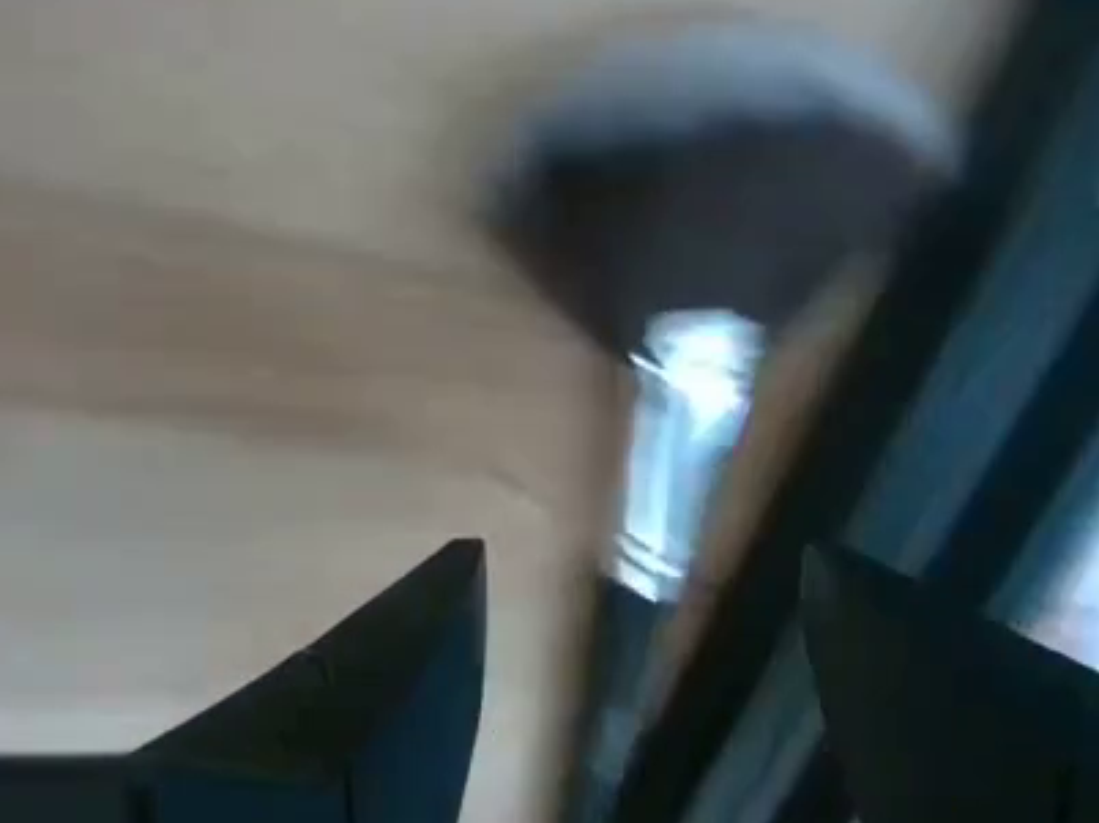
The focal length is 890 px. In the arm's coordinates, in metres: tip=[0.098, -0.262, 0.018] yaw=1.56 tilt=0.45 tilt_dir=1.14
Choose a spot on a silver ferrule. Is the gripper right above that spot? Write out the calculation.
Silver ferrule: pixel (695, 362)
Spot straight below the gripper: (542, 437)
Offset right in the image ~ 0.024 m
Offset up in the image ~ 0.009 m
Image right, in the arm's axes = (cos(yaw), sin(yaw)) = (cos(1.56), sin(1.56)) = (0.011, 1.000)
Image up, in the arm's axes = (-sin(yaw), cos(yaw)) = (-1.000, 0.011)
Move = offset right * image right + offset up * image up = 0.024 * (0.011, 1.000) + 0.009 * (-1.000, 0.011) = (-0.009, 0.024) m
Target = tip + move = (0.098, -0.262) + (-0.009, 0.024) = (0.089, -0.238) m
Distance to move = sqrt((-0.009)**2 + 0.024**2) = 0.026 m
Lined up (within 0.02 m)? 0.026 >= 0.02, so no
